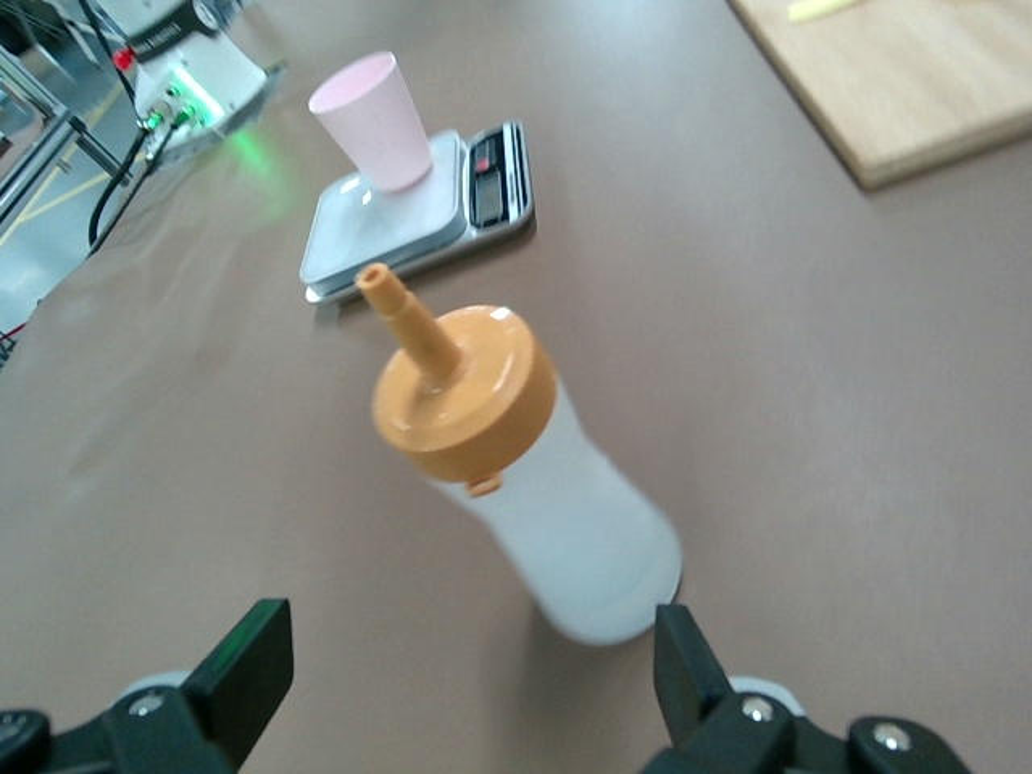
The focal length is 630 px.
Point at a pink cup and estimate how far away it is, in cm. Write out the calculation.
Pixel: (363, 105)
Edge pixels: (345, 69), (404, 187)
Apparent size = sqrt((404 - 345)^2 + (187 - 69)^2) = 132 px
Real size: about 10.2 cm
Depth = focal length * real size / apparent size = 630 * 10.2 / 132 = 48.7 cm
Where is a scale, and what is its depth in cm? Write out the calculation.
Pixel: (471, 202)
Edge pixels: (306, 251), (528, 165)
Apparent size = sqrt((528 - 306)^2 + (251 - 165)^2) = 238 px
Real size: about 19.8 cm
Depth = focal length * real size / apparent size = 630 * 19.8 / 238 = 52.4 cm
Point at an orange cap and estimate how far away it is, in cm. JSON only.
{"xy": [463, 399], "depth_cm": 16.7}
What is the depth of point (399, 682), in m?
0.30
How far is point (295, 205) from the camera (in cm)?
67.7
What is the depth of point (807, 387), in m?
0.31
